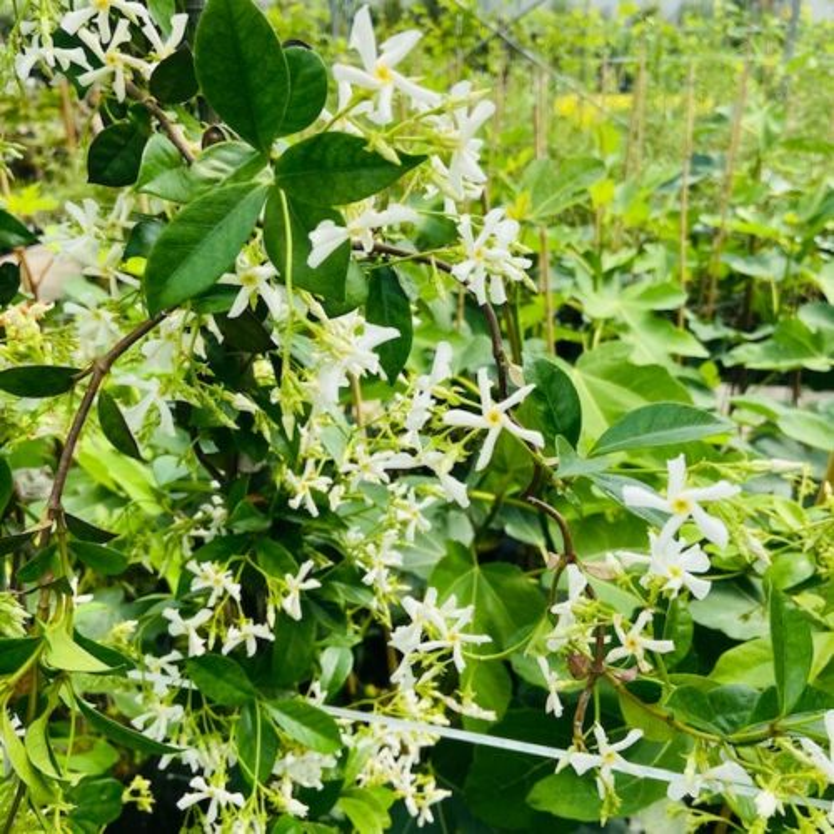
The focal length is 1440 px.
the green leaf at (337, 169) grip opening	0.028 m
the green leaf at (337, 169) z distance from camera	0.560 m
real length of the green leaf at (337, 169)	0.058 m
